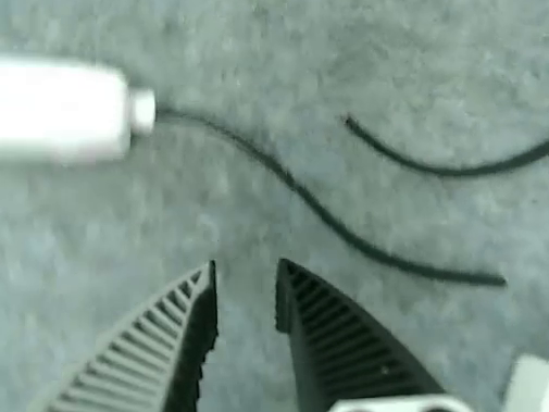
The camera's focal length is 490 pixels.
Depth check: which is nearer the camera, the white barrel-shaped connector located at x=25, y=108 or the grey worktop located at x=444, y=26?
The white barrel-shaped connector

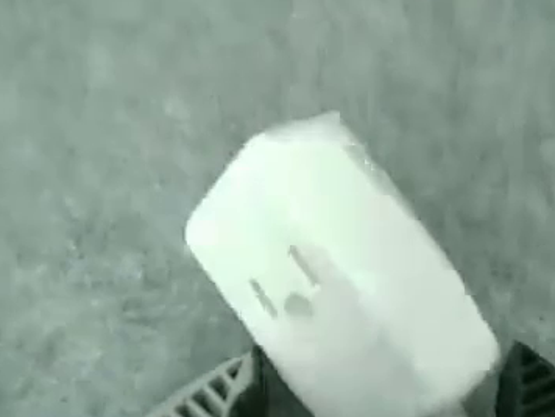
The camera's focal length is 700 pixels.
Depth check: which is nearer the camera, the point at x=290, y=111 or the white rectangular outlet socket located at x=332, y=270?
The white rectangular outlet socket located at x=332, y=270

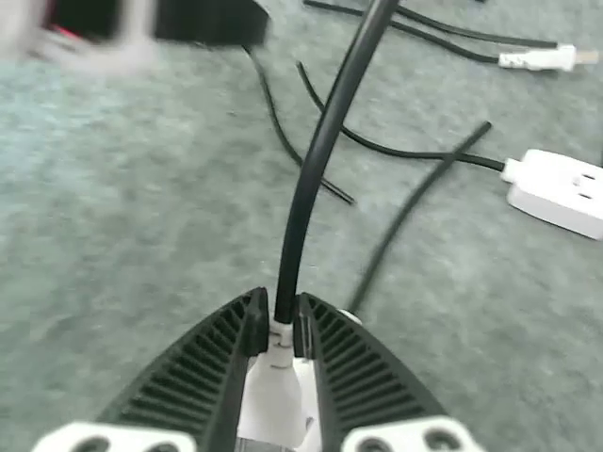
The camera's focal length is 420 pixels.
Depth check: which is nearer the camera, the point at x=444, y=126 or the point at x=451, y=323?
The point at x=451, y=323

